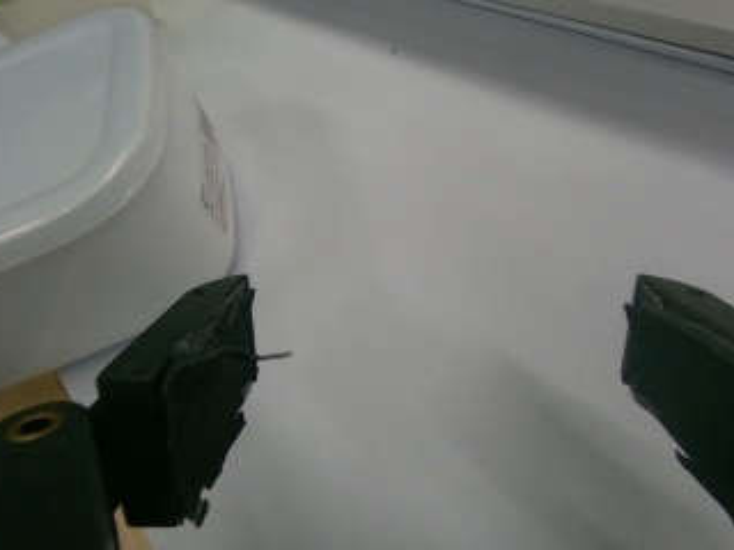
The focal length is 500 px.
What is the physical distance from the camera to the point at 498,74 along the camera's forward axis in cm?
20.8

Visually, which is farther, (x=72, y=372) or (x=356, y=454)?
(x=72, y=372)

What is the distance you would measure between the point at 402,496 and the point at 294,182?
0.424 ft

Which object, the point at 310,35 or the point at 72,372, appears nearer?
the point at 72,372

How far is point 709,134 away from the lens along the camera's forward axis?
163 millimetres

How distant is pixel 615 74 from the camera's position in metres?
0.190

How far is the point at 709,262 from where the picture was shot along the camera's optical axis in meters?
0.140

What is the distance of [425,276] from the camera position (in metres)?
0.165

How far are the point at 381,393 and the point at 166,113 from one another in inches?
4.08

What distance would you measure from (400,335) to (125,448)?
99 mm

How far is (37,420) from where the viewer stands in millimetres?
66

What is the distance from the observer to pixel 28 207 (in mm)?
132

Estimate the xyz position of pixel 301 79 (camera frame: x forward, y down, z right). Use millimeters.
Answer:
(247, -96, -32)

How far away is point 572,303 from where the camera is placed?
146 mm

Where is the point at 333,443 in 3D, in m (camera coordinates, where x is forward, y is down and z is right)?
(0.144, 0.048, -0.009)

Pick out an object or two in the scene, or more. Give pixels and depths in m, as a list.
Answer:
- white lidded plastic container (14, 147): 0.153 m

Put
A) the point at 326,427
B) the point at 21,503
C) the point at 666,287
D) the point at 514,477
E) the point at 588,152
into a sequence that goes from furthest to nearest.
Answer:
1. the point at 588,152
2. the point at 326,427
3. the point at 514,477
4. the point at 666,287
5. the point at 21,503

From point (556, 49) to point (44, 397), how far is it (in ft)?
0.796
